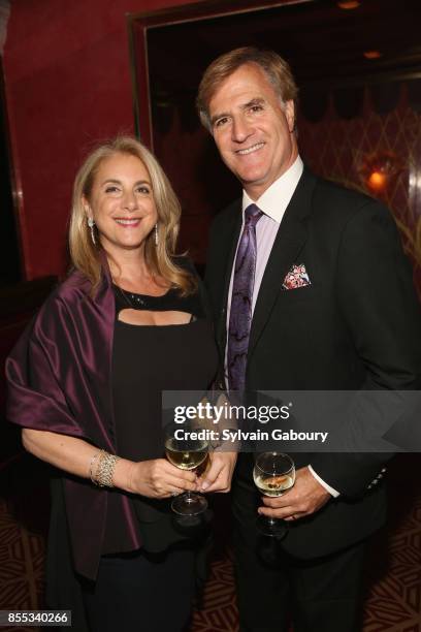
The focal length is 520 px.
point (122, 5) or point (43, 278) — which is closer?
point (122, 5)

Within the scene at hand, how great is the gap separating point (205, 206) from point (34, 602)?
7982 mm

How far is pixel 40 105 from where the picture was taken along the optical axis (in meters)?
3.92

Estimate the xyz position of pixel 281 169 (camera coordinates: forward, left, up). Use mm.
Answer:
(1925, -262, 540)

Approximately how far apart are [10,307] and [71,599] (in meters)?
2.55

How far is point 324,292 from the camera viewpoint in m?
1.66

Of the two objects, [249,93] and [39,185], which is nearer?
[249,93]

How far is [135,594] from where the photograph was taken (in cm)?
184

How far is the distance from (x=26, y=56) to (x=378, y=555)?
4193 millimetres

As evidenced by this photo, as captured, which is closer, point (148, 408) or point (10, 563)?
point (148, 408)

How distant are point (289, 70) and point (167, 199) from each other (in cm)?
69

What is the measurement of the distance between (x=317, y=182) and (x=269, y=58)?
52 cm

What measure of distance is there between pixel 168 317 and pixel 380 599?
79.7 inches

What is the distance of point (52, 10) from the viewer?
3693 mm

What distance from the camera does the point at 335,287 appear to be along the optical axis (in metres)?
1.65

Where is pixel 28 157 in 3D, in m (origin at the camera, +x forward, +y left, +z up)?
(4.06, 1.42, 1.24)

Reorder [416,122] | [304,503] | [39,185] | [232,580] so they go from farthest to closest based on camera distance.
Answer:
[416,122] > [39,185] > [232,580] > [304,503]

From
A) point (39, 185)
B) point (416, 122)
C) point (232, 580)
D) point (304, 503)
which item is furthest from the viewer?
point (416, 122)

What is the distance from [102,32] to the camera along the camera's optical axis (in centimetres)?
362

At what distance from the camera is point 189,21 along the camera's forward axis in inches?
133

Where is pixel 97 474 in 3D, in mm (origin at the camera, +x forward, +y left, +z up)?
(1703, 370, -519)

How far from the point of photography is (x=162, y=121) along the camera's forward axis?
8953 mm

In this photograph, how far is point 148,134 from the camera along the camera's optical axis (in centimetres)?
369
